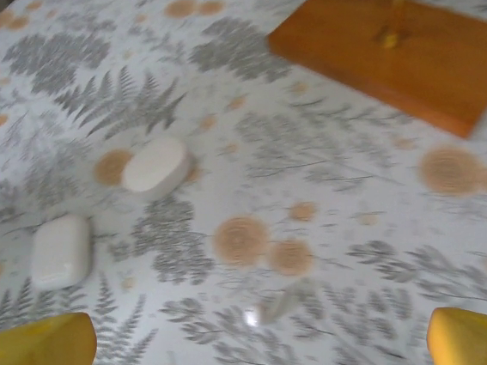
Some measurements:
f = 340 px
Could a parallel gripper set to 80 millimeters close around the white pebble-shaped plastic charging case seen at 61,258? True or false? true
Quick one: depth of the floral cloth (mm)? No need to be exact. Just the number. 275
